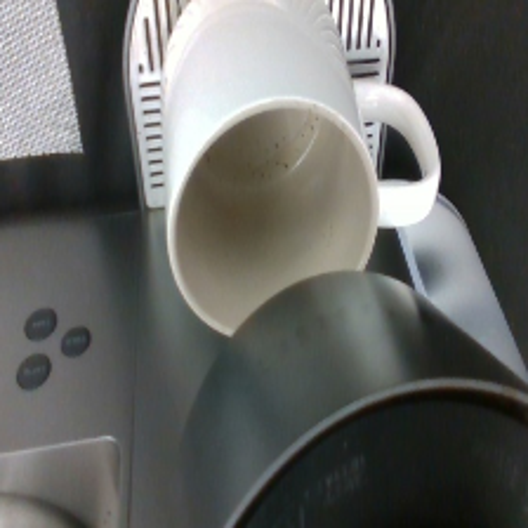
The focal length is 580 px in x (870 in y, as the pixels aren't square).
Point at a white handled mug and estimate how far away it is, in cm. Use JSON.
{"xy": [272, 180], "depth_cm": 34.0}
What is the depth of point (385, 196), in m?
0.266
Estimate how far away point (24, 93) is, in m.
0.333
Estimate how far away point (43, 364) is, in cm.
29.1
